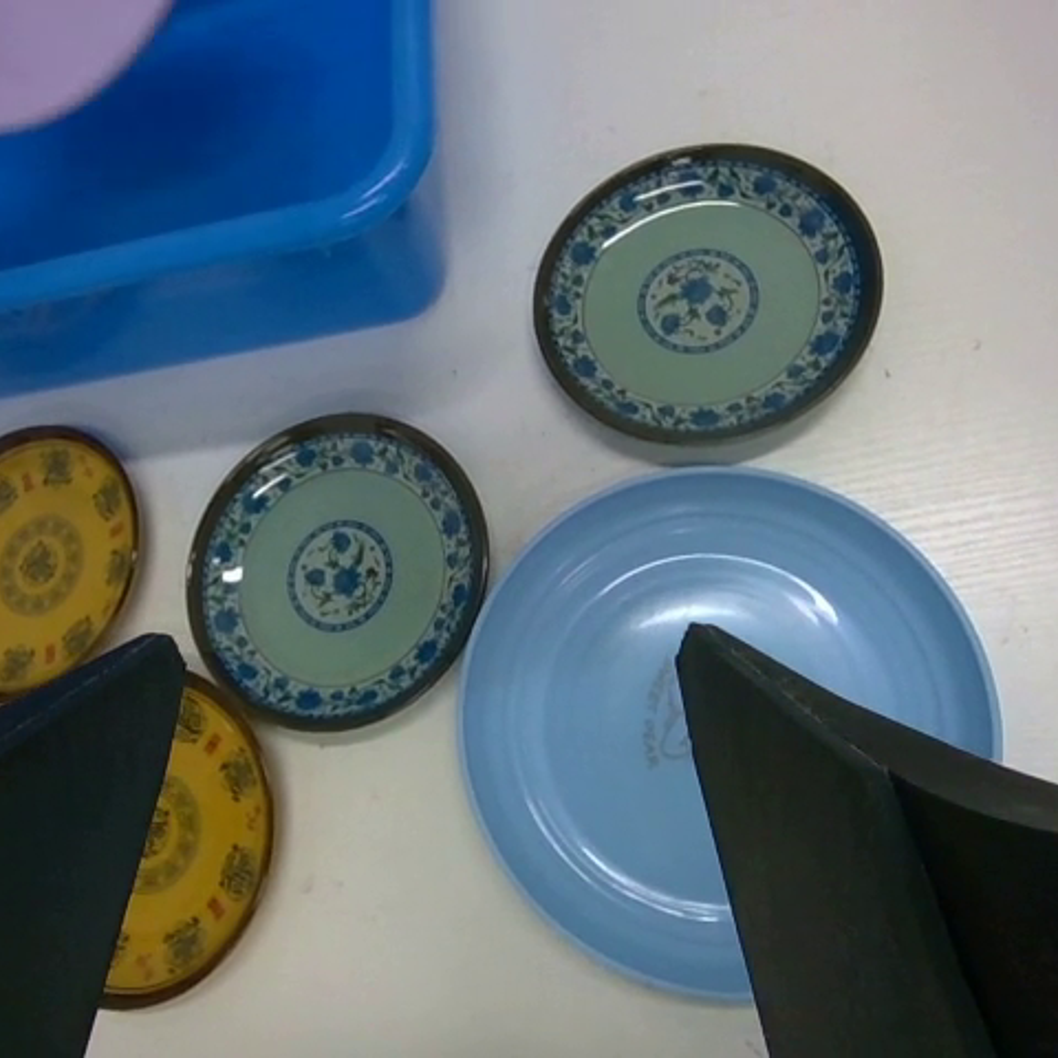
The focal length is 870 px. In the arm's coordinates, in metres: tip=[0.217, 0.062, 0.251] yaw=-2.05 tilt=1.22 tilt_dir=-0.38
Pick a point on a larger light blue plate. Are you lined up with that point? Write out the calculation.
Larger light blue plate: at (578, 770)
Where the gripper would land, going straight down: (612, 757)
Error right in the image: about -0.014 m
Error up in the image: about -0.005 m
Image right, in the arm's axes = (cos(yaw), sin(yaw)) = (cos(-2.05), sin(-2.05)) = (-0.461, -0.887)
Image up, in the arm's axes = (-sin(yaw), cos(yaw)) = (0.887, -0.461)
Move = error right * image right + error up * image up = -0.014 * (-0.461, -0.887) + (-0.005) * (0.887, -0.461) = (0.002, 0.015) m
Goal = tip + move = (0.217, 0.062) + (0.002, 0.015) = (0.219, 0.077) m
Distance to move = sqrt(0.002^2 + 0.015^2) = 0.015 m
Lined up (within 0.02 m)? 0.015 < 0.02, so yes
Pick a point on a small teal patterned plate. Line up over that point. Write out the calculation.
Small teal patterned plate: at (338, 556)
Where the gripper would land, going straight down: (612, 757)
Error right in the image: about -0.126 m
Error up in the image: about 0.100 m
Image right, in the arm's axes = (cos(yaw), sin(yaw)) = (cos(-2.05), sin(-2.05)) = (-0.461, -0.887)
Image up, in the arm's axes = (-sin(yaw), cos(yaw)) = (0.887, -0.461)
Move = error right * image right + error up * image up = -0.126 * (-0.461, -0.887) + 0.100 * (0.887, -0.461) = (0.147, 0.066) m
Goal = tip + move = (0.217, 0.062) + (0.147, 0.066) = (0.364, 0.128) m
Distance to move = sqrt(0.147^2 + 0.066^2) = 0.161 m
Lined up already (within 0.02 m)? 0.161 >= 0.02, so no
